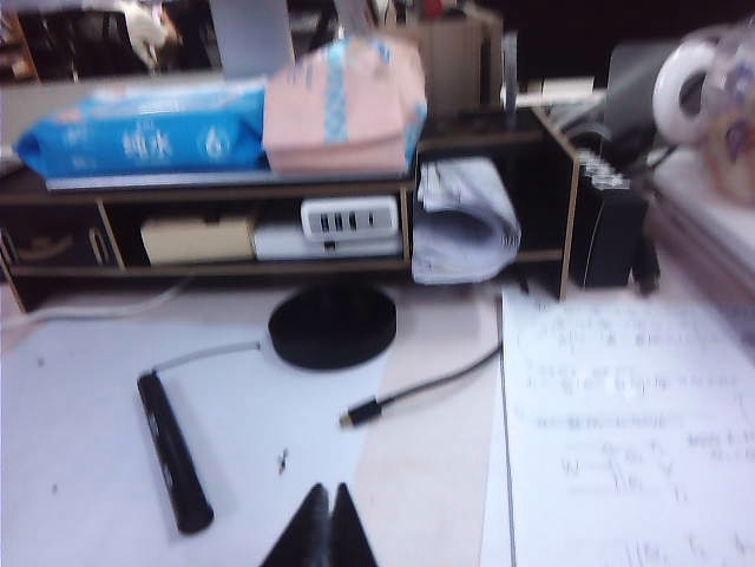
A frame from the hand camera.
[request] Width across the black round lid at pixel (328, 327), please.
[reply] Approx. 9.8 centimetres.
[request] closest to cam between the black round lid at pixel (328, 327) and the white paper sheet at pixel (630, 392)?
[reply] The white paper sheet.
